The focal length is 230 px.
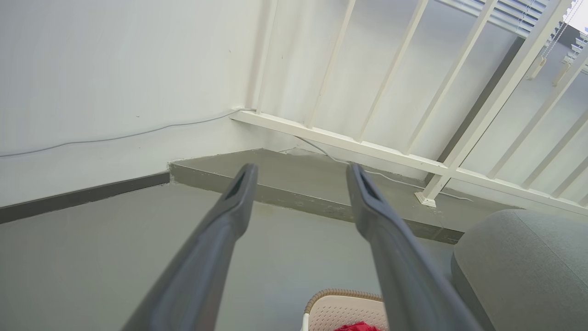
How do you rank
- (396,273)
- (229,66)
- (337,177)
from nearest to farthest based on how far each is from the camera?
(396,273) < (229,66) < (337,177)

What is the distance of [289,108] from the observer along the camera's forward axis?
0.913 m

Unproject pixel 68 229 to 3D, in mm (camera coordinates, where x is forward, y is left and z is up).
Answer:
(512, 539, -172)

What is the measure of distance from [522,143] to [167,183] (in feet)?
4.143

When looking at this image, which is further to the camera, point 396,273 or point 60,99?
point 60,99

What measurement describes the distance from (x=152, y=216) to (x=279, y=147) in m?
0.550

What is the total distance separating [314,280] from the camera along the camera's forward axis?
586 millimetres

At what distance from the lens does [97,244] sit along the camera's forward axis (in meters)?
0.505

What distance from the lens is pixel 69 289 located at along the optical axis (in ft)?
1.364

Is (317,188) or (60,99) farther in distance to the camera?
(317,188)

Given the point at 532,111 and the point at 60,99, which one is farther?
the point at 532,111

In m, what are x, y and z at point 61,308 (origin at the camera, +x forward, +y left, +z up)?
(0.387, 0.434, -0.284)

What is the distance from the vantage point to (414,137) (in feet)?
2.607

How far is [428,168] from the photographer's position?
0.834 m

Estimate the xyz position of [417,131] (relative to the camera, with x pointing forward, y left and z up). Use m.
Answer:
(0.787, -0.441, 0.094)

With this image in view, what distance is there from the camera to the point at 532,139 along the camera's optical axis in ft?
2.654

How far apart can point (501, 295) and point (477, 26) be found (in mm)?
711

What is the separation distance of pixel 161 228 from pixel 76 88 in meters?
0.376

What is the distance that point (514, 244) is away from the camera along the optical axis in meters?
0.503

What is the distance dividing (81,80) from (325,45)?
0.732 metres

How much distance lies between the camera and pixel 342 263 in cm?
65.2

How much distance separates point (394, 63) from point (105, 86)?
755 mm

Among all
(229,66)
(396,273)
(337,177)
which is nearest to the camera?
(396,273)
